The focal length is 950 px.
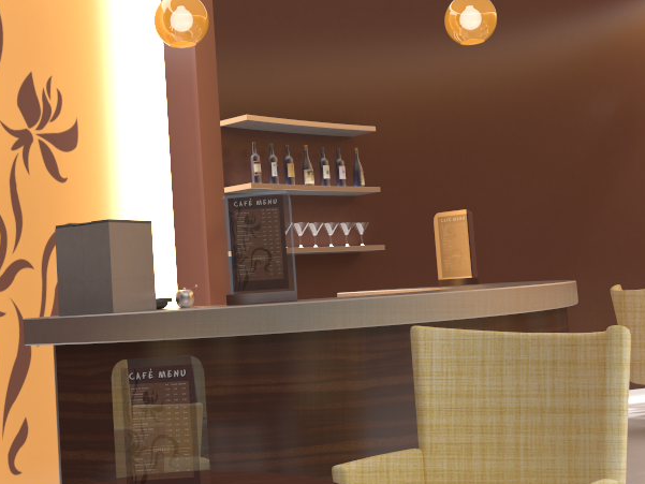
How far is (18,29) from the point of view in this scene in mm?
5817

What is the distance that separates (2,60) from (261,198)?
297 centimetres

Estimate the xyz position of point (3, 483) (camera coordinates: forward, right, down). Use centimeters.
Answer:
(547, -186, 141)

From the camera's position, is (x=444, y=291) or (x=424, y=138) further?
(x=424, y=138)

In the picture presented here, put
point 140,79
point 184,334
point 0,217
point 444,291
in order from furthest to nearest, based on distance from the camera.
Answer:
point 140,79 > point 0,217 > point 444,291 > point 184,334

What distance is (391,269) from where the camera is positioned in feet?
23.9

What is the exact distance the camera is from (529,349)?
2.67 m

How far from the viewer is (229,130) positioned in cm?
631

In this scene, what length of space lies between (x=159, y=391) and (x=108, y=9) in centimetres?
494

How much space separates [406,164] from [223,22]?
1.94 meters

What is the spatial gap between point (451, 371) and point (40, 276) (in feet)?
12.2

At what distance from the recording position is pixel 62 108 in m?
6.08

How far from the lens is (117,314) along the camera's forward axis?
3264 millimetres

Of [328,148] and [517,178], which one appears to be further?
[517,178]

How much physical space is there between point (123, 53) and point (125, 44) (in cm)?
7

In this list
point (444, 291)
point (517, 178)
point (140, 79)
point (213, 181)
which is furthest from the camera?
point (517, 178)

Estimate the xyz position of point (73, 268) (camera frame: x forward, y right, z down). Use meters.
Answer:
(3.48, -0.93, 0.10)

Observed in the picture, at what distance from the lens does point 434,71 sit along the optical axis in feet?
25.3

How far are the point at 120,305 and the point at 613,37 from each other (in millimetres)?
6423

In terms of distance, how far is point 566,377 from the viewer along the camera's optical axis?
2.57 meters

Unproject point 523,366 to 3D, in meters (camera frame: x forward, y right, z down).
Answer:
(2.68, 0.55, 0.34)

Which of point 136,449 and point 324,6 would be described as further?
point 324,6

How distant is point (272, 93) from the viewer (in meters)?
6.65
